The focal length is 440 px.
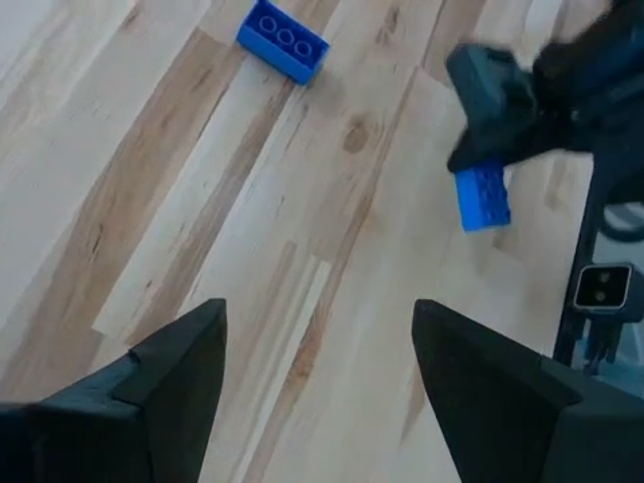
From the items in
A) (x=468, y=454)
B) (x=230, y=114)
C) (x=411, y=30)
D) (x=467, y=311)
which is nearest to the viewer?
(x=468, y=454)

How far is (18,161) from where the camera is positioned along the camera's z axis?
258 mm

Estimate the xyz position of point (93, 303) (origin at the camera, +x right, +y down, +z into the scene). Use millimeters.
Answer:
(-143, 39, 261)

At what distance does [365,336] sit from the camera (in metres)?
0.333

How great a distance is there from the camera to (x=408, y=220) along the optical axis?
368mm

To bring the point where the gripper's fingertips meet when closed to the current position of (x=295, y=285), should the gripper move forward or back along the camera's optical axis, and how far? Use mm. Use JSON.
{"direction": "forward", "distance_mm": 208}

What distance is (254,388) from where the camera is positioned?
0.291 m

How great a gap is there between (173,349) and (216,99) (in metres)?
0.281

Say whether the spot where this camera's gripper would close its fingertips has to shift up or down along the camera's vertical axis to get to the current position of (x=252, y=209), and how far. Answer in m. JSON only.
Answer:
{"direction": "up", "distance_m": 0.043}

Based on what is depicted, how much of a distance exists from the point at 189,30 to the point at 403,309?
0.271 metres

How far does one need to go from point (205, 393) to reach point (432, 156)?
34.8 centimetres

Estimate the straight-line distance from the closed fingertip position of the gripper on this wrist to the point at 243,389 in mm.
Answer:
203

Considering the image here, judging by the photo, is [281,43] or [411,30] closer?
[281,43]

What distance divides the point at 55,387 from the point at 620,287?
437 mm

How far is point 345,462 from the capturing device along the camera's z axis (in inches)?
12.11

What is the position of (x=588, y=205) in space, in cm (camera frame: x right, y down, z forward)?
(27.0, -3.6, 46.1)

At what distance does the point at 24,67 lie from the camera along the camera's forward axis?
0.269 meters

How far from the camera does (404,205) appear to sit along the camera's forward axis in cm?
37.0

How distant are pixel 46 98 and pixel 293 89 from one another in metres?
0.177

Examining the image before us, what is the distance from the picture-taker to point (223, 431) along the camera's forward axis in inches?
10.95

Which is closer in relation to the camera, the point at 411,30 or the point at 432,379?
the point at 432,379

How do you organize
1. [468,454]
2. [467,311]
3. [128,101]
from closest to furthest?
[468,454] → [128,101] → [467,311]

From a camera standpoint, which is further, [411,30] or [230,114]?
[411,30]

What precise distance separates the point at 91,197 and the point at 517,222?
361 millimetres

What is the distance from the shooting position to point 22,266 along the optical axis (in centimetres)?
24.8

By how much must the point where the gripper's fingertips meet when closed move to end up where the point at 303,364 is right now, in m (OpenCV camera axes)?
(-0.015, 0.067, 0.199)

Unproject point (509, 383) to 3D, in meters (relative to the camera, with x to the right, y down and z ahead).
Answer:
(0.030, 0.023, 0.072)
